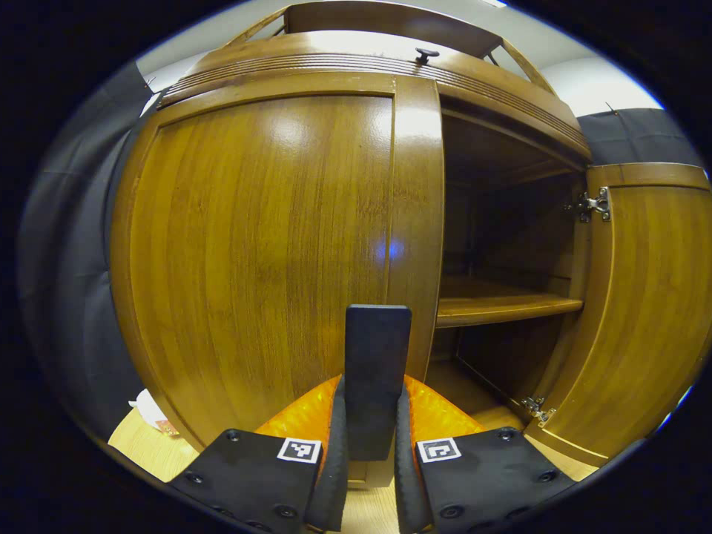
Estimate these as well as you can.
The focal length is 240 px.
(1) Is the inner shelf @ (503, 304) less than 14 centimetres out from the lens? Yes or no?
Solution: no
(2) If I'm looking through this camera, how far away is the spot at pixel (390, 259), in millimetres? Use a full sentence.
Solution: The z-distance from the camera to the spot at pixel (390, 259) is 147 millimetres.
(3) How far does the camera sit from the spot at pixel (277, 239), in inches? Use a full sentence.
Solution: In camera coordinates, the spot at pixel (277, 239) has a depth of 5.9 inches.
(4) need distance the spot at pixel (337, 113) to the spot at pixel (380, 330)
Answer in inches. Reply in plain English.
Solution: Straight-line distance, the spot at pixel (337, 113) to the spot at pixel (380, 330): 6.4 inches.
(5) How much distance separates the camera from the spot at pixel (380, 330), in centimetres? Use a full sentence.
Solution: The depth of the spot at pixel (380, 330) is 10.2 centimetres.
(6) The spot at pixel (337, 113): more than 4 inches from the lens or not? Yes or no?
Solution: yes
